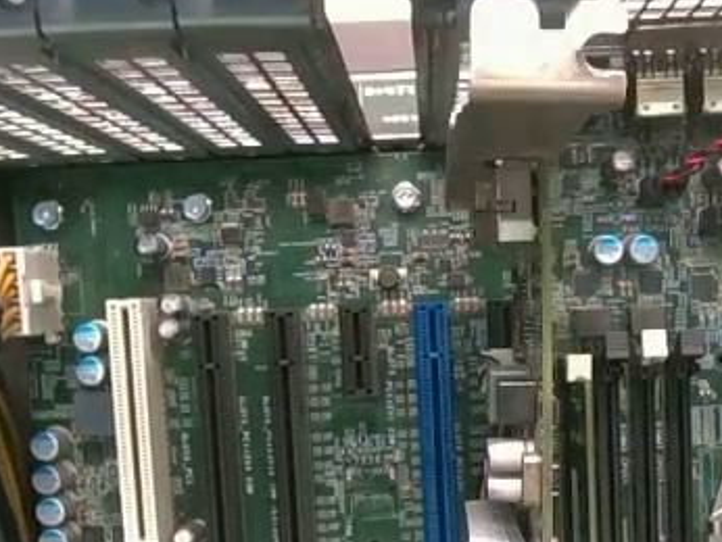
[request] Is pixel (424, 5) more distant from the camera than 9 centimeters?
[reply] Yes
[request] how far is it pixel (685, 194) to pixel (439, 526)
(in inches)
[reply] About 4.6 inches
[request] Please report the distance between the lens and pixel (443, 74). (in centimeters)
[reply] About 15.9 centimeters
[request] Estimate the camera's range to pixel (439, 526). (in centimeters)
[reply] About 22.6 centimeters
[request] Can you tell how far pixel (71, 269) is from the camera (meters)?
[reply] About 0.242 meters
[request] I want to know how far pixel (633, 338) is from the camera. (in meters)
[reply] About 0.219 meters
